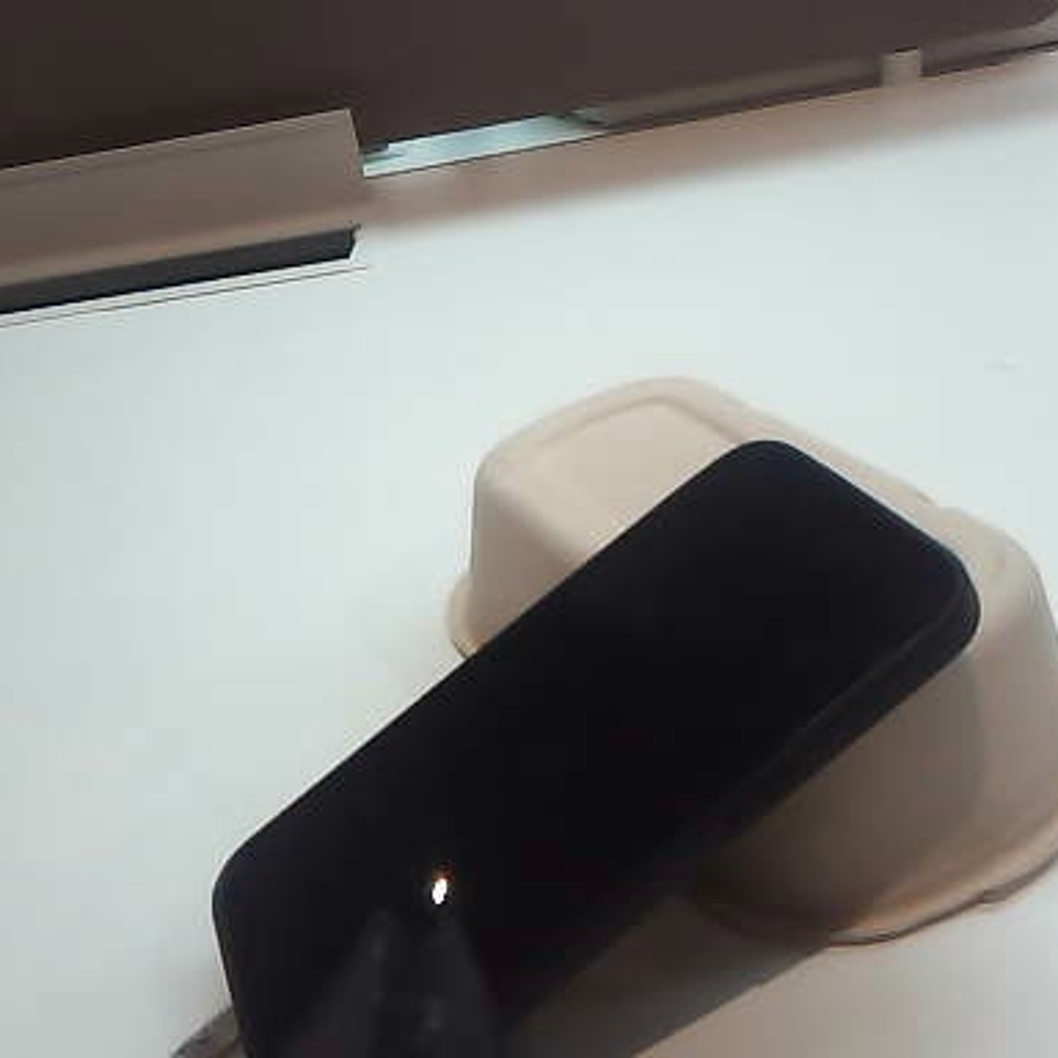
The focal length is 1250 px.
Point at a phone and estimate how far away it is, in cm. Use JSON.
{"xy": [706, 662], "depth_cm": 24.8}
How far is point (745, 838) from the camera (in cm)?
26.5
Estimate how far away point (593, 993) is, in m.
0.26
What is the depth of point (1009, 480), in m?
0.39
